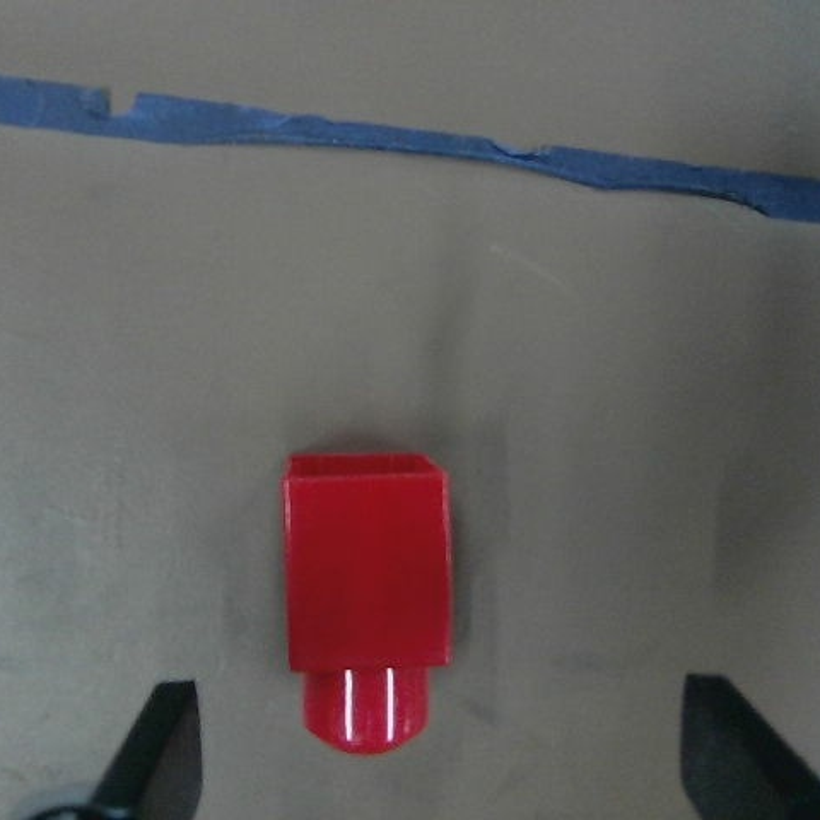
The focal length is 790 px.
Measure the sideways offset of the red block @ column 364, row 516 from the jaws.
Estimate: 1.4 cm left.
